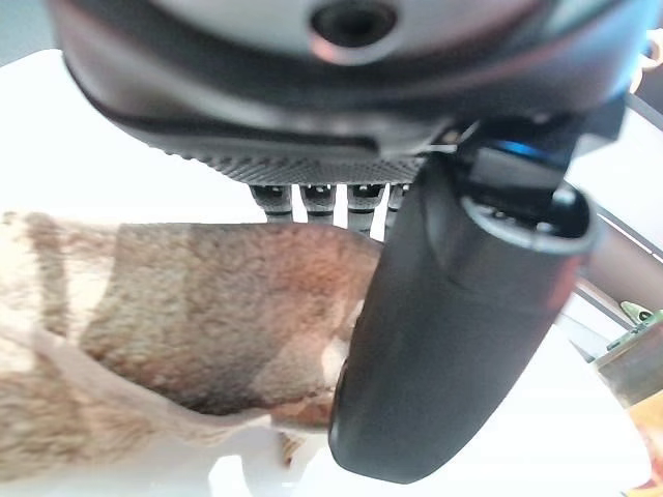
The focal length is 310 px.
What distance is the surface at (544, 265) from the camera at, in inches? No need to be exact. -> 2 inches
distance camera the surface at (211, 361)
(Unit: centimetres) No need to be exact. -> 8 centimetres
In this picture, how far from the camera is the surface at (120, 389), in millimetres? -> 67 millimetres
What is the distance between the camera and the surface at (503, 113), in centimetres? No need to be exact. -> 5 centimetres
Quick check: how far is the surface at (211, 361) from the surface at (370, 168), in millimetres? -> 59 millimetres
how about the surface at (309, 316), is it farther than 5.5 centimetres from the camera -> Yes
